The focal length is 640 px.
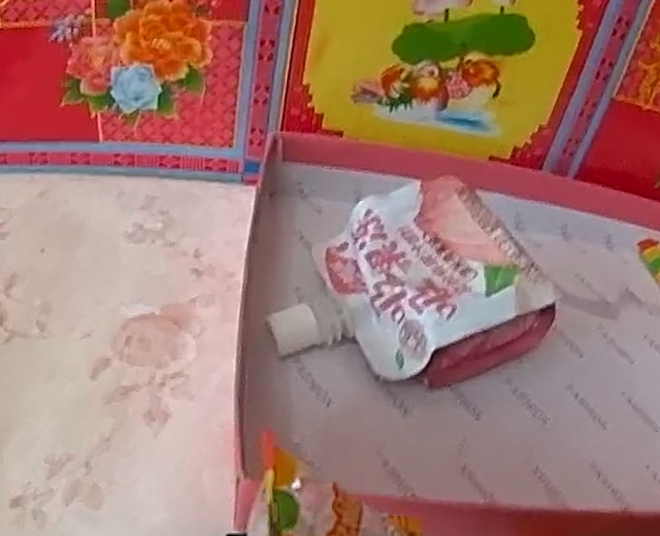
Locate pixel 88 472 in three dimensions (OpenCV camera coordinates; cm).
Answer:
(-7.4, 6.0, 17.4)

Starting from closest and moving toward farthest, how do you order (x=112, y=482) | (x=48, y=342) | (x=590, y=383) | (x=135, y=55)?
(x=112, y=482), (x=48, y=342), (x=590, y=383), (x=135, y=55)

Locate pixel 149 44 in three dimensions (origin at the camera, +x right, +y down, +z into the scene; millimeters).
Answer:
(-76, -99, 253)

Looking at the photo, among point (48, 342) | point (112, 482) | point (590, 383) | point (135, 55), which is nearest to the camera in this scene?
point (112, 482)

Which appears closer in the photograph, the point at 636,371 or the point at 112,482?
the point at 112,482

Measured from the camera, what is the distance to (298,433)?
0.196 metres

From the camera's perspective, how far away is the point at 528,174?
0.290 metres

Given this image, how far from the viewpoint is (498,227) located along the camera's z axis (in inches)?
9.09

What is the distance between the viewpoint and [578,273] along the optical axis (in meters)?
0.288

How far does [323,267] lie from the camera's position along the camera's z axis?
0.770ft

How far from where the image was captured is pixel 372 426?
0.665 feet

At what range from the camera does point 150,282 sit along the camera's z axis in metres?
0.239

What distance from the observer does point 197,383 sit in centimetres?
20.7

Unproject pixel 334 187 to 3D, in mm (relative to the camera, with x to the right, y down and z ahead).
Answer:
(2, -37, 288)

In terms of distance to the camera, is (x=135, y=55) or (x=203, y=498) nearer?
(x=203, y=498)

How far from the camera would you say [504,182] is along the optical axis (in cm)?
29.2

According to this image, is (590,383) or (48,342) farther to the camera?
(590,383)

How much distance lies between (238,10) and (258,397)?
0.158 meters

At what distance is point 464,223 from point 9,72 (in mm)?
209

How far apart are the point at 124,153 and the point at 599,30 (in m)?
0.225

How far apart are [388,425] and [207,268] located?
98mm

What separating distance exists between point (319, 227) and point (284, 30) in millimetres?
87

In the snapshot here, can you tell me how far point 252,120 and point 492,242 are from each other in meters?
0.125
